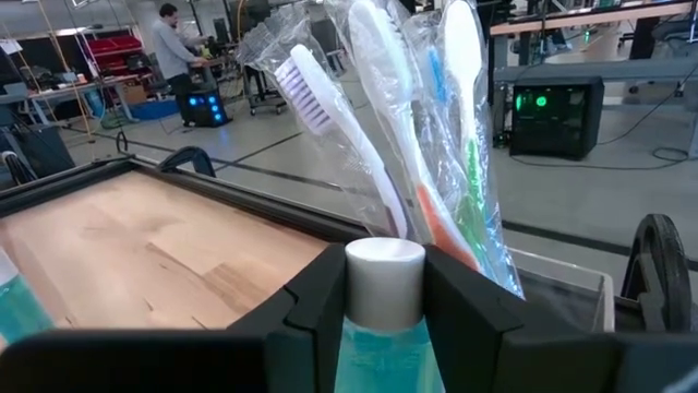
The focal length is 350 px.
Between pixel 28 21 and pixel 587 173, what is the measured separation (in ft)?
21.10

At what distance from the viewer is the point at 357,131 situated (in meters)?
0.13

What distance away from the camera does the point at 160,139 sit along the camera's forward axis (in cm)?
450.3

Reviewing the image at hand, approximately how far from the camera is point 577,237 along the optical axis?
5.294ft

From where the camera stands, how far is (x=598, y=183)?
200.4 centimetres

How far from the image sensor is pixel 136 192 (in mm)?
533

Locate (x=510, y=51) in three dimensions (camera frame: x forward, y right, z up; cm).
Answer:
(270.1, 123.9, 111.5)

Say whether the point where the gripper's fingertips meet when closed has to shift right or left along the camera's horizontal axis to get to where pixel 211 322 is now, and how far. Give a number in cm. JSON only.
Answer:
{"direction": "left", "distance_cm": 11.3}

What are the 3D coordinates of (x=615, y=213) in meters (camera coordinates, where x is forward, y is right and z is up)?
(1.730, 1.311, -0.079)

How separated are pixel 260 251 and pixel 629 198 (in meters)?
2.15

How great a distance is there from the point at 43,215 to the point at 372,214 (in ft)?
1.93

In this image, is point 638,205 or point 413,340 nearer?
point 413,340

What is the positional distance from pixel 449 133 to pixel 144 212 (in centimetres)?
44.9

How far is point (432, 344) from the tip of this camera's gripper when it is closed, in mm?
28

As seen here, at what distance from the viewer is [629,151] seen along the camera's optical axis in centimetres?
230.7

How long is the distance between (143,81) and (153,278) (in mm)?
6112

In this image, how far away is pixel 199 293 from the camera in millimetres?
293

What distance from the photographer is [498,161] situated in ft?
8.15

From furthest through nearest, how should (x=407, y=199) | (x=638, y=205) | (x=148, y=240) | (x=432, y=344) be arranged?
(x=638, y=205) → (x=148, y=240) → (x=407, y=199) → (x=432, y=344)

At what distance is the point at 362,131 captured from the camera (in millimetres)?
130

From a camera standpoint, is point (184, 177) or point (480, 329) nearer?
point (480, 329)

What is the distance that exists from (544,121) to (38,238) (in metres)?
2.67

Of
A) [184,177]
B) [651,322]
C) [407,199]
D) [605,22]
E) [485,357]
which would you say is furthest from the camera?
[605,22]

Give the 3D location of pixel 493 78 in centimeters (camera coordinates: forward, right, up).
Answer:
(268.8, 109.8, 90.8)

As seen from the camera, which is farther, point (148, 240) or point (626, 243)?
point (626, 243)

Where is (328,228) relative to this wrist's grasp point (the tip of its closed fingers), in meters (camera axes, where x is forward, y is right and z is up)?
(0.220, -0.030, -0.010)

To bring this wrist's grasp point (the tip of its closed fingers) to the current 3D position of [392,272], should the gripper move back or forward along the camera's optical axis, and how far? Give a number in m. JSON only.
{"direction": "back", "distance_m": 0.019}
